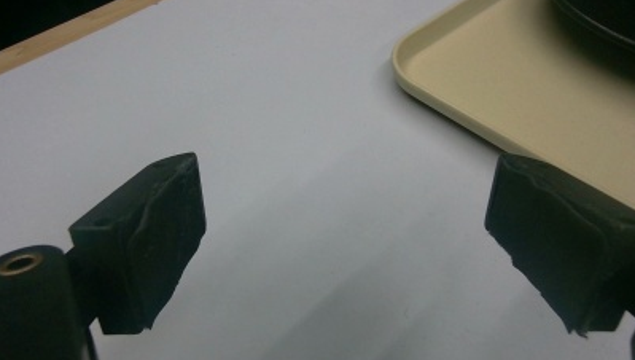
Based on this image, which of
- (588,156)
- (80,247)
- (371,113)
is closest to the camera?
(80,247)

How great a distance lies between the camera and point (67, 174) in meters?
0.21

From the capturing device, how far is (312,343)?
0.13 meters

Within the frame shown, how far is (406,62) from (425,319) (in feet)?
0.49

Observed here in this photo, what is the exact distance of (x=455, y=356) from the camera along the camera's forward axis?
120 millimetres

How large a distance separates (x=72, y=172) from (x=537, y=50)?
289mm

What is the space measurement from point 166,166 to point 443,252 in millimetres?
113

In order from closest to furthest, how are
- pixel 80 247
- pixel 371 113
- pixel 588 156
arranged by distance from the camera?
pixel 80 247, pixel 588 156, pixel 371 113

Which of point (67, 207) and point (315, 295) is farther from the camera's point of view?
point (67, 207)

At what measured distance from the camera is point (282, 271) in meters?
0.15

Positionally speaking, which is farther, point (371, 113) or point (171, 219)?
point (371, 113)

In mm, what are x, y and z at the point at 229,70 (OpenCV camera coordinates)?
(-62, -78, 248)

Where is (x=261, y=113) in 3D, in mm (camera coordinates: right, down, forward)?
(-34, -41, 214)

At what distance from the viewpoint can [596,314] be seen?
0.222 feet

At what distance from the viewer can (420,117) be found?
0.636 ft

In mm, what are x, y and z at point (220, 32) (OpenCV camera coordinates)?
(-79, -120, 284)

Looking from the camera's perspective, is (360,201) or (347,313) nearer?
(347,313)

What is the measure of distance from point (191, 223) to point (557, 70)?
0.703 ft

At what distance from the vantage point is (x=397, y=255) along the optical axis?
14.6cm

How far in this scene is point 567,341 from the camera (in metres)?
0.12

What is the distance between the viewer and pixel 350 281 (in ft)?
0.47

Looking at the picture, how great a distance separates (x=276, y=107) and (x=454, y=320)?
153 millimetres
